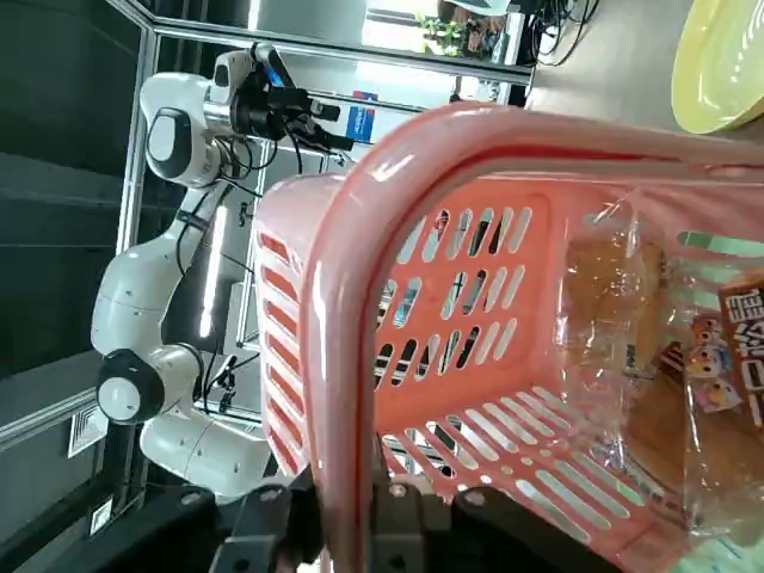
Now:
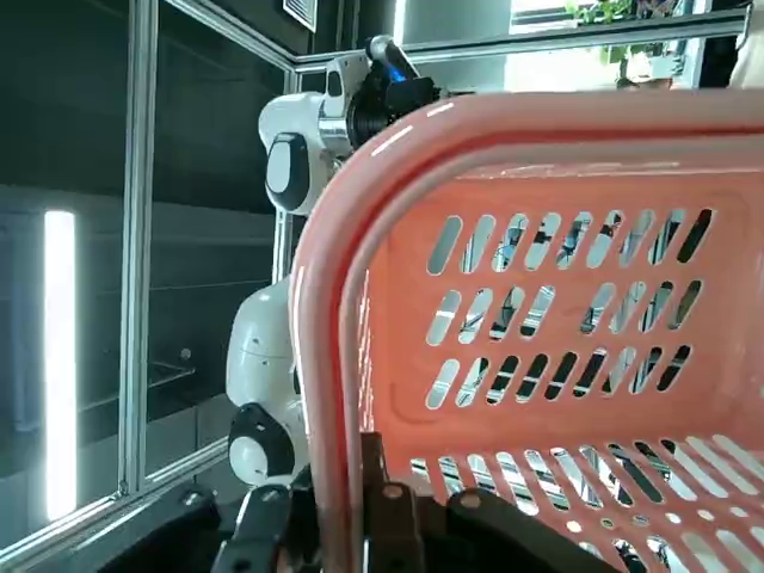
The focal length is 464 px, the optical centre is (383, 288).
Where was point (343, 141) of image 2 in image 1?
[224, 124]
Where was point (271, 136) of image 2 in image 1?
[154, 109]
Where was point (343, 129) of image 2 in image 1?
[226, 115]
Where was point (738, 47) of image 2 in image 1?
[526, 94]
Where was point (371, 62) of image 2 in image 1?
[255, 63]
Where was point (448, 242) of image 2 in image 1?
hidden
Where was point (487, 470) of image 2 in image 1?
hidden
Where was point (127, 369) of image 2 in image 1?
out of view
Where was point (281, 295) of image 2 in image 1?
[153, 253]
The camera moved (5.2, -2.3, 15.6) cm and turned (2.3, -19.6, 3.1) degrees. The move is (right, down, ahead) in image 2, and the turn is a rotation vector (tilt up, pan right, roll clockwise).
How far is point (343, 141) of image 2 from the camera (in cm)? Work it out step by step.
Match in image 1: (224, 124)
Lens distortion: small
Corrected for the turn = (224, 124) rotated by (-2.3, 19.6, -3.1) degrees = (382, 157)
Disparity in x = 382 - 343 = 39 px
Pixels from centre = 382 - 383 = -1 px
Depth = (focal length × move right - pixels from centre × move ahead) / disparity = (464 × 5.2 - (-1) × 15.6) / 39 = (2412.8 - (-15.6)) / 39 = 2428.4 / 39 = 62.3 cm
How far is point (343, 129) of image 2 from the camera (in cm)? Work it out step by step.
Match in image 1: (226, 115)
Lens distortion: small
Corrected for the turn = (226, 115) rotated by (-2.3, 19.6, -3.1) degrees = (383, 149)
Disparity in x = 383 - 343 = 40 px
Pixels from centre = 383 - 383 = 0 px
Depth = (focal length × move right - pixels from centre × move ahead) / disparity = (464 × 5.2 - 0 × 15.6) / 40 = (2412.8 - 0) / 40 = 2412.8 / 40 = 60.3 cm
